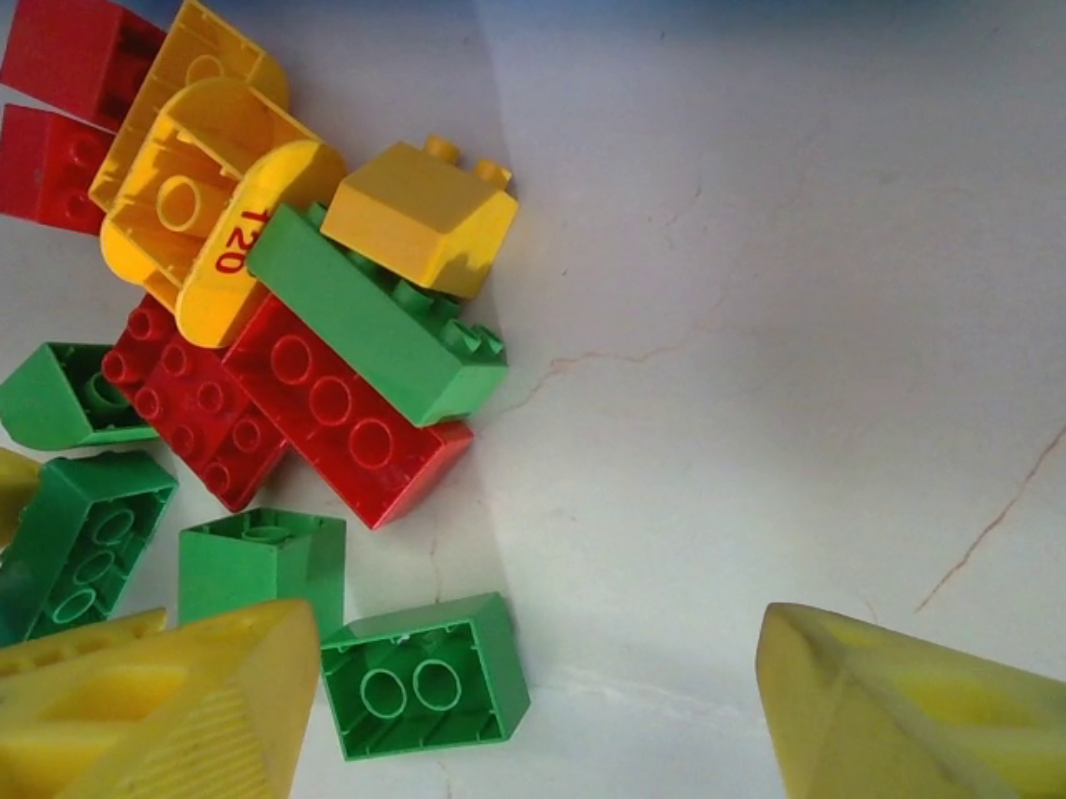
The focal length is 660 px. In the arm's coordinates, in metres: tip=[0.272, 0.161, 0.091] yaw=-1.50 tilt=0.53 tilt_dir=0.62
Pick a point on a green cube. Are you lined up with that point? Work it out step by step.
Green cube: pixel (257, 556)
Going straight down, the gripper lands at: (625, 523)
Error right in the picture ≈ -0.089 m
Error up in the picture ≈ -0.009 m
Picture right, in the arm's axes = (cos(yaw), sin(yaw)) = (cos(-1.50), sin(-1.50)) = (0.071, -0.997)
Picture up, in the arm's axes = (-sin(yaw), cos(yaw)) = (0.997, 0.071)
Move = error right × picture right + error up × picture up = -0.089 × (0.071, -0.997) + (-0.009) × (0.997, 0.071) = (-0.015, 0.088) m
Target = tip + move = (0.272, 0.161) + (-0.015, 0.088) = (0.257, 0.249) m
Distance to move = √((-0.015)² + 0.088²) = 0.089 m
Lined up (within 0.02 m)? 0.089 ≥ 0.02, so no
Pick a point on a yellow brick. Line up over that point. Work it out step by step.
Yellow brick: pixel (423, 217)
Going straight down, the gripper lands at: (625, 523)
Error right in the picture ≈ -0.042 m
Error up in the picture ≈ 0.074 m
Picture right, in the arm's axes = (cos(yaw), sin(yaw)) = (cos(-1.50), sin(-1.50)) = (0.071, -0.997)
Picture up, in the arm's axes = (-sin(yaw), cos(yaw)) = (0.997, 0.071)
Move = error right × picture right + error up × picture up = -0.042 × (0.071, -0.997) + 0.074 × (0.997, 0.071) = (0.071, 0.047) m
Target = tip + move = (0.272, 0.161) + (0.071, 0.047) = (0.343, 0.208) m
Distance to move = √(0.071² + 0.047²) = 0.085 m
Lined up to begin with (within 0.02 m)? 0.085 ≥ 0.02, so no
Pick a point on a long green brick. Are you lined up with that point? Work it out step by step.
Long green brick: pixel (57, 400)
Going straight down, the gripper lands at: (625, 523)
Error right in the picture ≈ -0.157 m
Error up in the picture ≈ 0.030 m
Picture right, in the arm's axes = (cos(yaw), sin(yaw)) = (cos(-1.50), sin(-1.50)) = (0.071, -0.997)
Picture up, in the arm's axes = (-sin(yaw), cos(yaw)) = (0.997, 0.071)
Move = error right × picture right + error up × picture up = -0.157 × (0.071, -0.997) + 0.030 × (0.997, 0.071) = (0.019, 0.159) m
Target = tip + move = (0.272, 0.161) + (0.019, 0.159) = (0.291, 0.320) m
Distance to move = √(0.019² + 0.159²) = 0.160 m
Lined up (within 0.02 m)? 0.160 ≥ 0.02, so no
